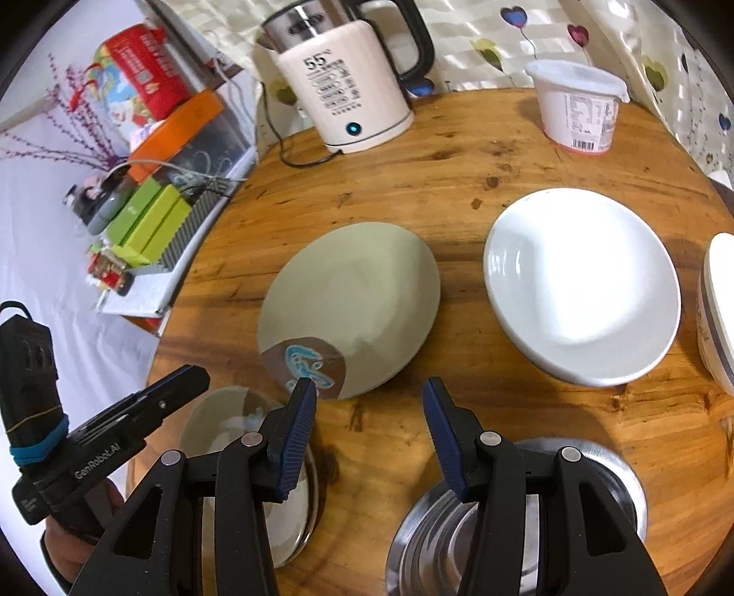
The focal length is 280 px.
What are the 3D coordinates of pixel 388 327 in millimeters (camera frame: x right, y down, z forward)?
(15, 11, 188)

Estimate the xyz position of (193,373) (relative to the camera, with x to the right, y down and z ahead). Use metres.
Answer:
(-0.109, 0.039, 0.151)

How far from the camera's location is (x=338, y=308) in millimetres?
215

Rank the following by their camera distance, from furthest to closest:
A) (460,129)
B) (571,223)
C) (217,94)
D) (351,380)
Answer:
(217,94) > (460,129) > (351,380) > (571,223)

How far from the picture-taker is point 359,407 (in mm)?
180

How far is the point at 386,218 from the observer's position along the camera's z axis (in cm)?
25.4

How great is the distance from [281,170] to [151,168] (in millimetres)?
326

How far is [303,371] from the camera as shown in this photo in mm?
190

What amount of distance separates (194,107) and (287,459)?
2.241ft

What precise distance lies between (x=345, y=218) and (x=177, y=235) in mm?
359

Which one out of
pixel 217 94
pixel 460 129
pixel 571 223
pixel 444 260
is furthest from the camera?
pixel 217 94

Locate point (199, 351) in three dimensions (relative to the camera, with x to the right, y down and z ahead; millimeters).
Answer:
(-188, 45, 277)

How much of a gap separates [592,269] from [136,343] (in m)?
1.309

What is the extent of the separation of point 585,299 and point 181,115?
0.694 meters

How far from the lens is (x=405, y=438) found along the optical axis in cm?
15.9

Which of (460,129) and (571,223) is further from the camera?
(460,129)

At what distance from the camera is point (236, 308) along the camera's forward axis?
28.3 cm

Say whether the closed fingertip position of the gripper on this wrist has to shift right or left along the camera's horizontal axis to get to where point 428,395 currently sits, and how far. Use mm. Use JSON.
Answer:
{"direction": "right", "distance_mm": 24}

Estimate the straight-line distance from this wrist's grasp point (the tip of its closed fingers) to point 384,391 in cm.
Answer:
5.2

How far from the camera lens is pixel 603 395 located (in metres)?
0.118

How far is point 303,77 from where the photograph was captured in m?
0.252

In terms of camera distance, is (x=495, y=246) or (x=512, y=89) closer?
(x=495, y=246)

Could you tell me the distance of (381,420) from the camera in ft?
0.557

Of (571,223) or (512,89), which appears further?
(512,89)

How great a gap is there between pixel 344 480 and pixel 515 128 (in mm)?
398

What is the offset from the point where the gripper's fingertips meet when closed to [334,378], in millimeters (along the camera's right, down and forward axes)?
(-22, 7, 50)

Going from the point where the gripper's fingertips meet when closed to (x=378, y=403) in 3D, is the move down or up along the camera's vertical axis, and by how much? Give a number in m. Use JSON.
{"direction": "down", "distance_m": 0.023}
